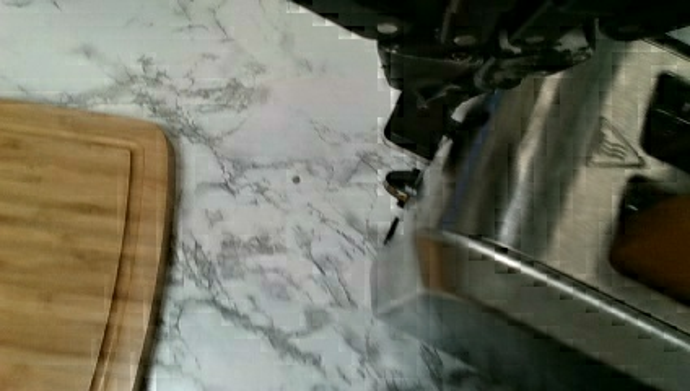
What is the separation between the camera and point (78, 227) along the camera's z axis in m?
0.33

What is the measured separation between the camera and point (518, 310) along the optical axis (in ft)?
0.59

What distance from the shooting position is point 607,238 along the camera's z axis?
0.596 feet

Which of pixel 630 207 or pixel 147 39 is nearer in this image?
pixel 630 207

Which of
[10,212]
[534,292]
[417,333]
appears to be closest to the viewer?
[534,292]

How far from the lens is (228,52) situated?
39.9cm

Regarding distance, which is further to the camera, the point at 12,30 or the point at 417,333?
the point at 12,30

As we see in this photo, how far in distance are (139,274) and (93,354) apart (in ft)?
0.18

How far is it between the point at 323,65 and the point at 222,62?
7.9 cm

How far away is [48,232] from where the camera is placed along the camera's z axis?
0.33 metres

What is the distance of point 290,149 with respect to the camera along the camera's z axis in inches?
14.99

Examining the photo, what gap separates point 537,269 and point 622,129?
66 mm

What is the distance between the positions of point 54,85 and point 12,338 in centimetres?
18.5

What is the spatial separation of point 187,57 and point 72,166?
0.12m

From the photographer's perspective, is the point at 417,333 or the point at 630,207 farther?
the point at 417,333

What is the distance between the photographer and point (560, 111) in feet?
0.64

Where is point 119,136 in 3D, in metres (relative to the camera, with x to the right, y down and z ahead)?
(-0.164, -0.038, 0.354)

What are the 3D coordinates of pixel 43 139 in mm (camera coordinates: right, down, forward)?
(-214, -35, 348)

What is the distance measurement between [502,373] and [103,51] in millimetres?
369

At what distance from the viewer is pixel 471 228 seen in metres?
0.19

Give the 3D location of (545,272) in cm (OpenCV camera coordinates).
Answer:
(6.8, 2.9, 17.7)

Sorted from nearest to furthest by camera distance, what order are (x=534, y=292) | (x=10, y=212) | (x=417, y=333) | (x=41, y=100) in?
(x=534, y=292) < (x=417, y=333) < (x=10, y=212) < (x=41, y=100)

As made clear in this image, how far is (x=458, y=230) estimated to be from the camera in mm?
194
